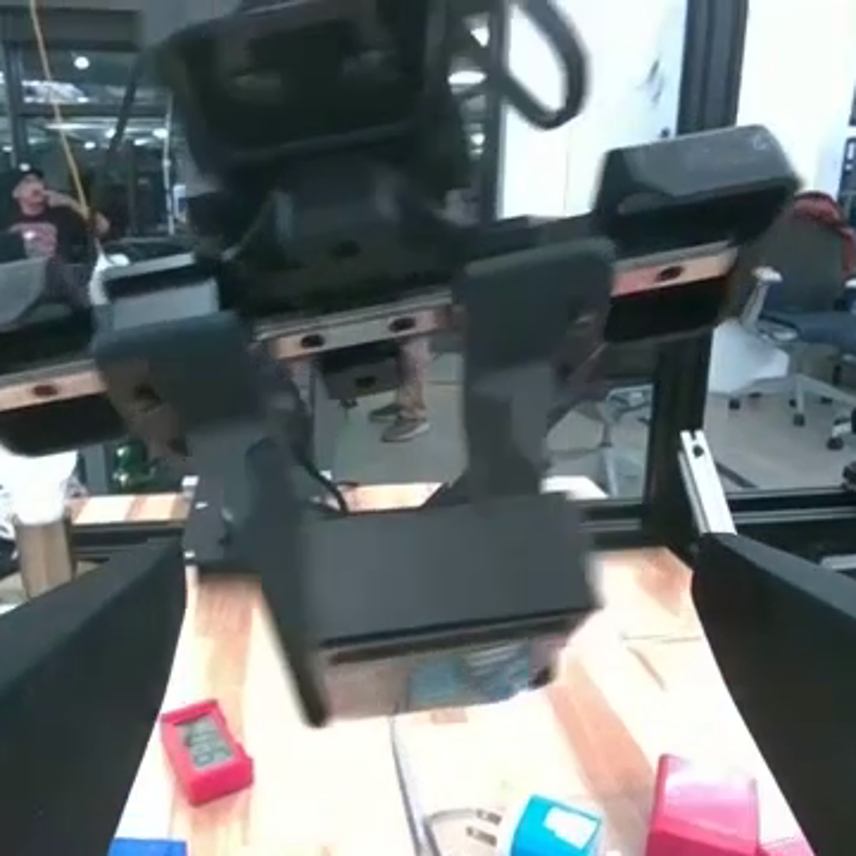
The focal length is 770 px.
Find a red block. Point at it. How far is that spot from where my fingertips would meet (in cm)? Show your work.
Where the fingertips would meet: pixel (452, 569), depth ≈ 11.0 cm
Red block: pixel (705, 812), depth ≈ 34.9 cm
Ahead = object depth − fingertip depth = 34.9 − 11.0 = 23.9 cm
Right of the fingertips ≈ 13.8 cm
Down from the fingertips ≈ 15.4 cm
Total distance = √(ahead² + right² + down²) = √(23.9² + 13.8² + 15.4²) = 31.6 cm
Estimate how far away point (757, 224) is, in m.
0.162
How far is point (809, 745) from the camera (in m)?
0.084
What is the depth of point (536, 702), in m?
0.478
